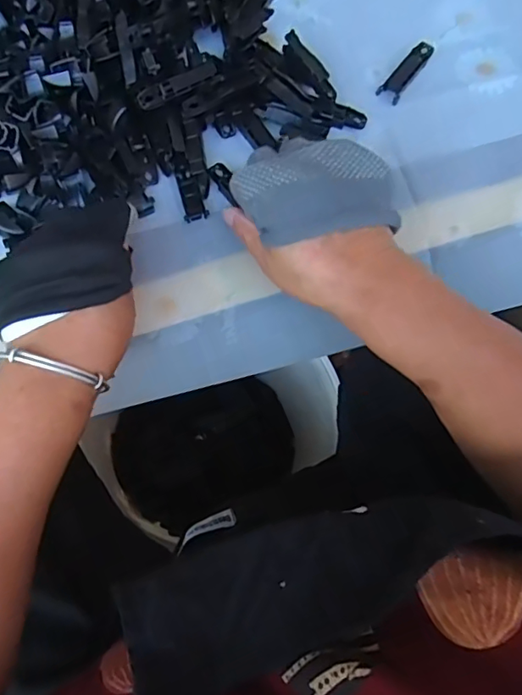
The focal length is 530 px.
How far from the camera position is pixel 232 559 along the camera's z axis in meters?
0.269

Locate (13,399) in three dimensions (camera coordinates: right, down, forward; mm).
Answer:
(-133, 28, 272)

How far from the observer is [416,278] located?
326 mm

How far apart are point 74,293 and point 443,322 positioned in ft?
0.697

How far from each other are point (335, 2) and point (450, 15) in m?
0.095

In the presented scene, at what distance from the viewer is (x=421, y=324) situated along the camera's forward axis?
1.051ft

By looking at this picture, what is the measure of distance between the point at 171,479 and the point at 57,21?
55.0 centimetres

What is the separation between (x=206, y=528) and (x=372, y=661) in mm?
235

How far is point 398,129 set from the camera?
422mm

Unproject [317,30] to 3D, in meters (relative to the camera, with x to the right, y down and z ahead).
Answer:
(0.045, -0.264, 0.456)

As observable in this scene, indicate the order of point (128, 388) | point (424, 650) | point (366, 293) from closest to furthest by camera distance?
1. point (424, 650)
2. point (366, 293)
3. point (128, 388)

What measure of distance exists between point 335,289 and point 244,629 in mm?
194

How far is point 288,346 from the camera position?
387 mm

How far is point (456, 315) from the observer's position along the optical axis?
1.072 ft

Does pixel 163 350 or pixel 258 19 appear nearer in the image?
pixel 163 350

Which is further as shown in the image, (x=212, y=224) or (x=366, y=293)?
(x=212, y=224)

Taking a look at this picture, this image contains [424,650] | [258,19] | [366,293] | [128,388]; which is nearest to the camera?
[424,650]

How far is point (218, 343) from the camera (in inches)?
15.18

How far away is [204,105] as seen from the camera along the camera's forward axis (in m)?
0.394

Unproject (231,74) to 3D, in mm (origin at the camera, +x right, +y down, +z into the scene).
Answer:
(-23, -204, 401)

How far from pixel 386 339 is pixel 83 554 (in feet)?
0.921

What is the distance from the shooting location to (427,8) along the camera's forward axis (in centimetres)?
46.7

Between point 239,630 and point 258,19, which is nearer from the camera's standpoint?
point 239,630
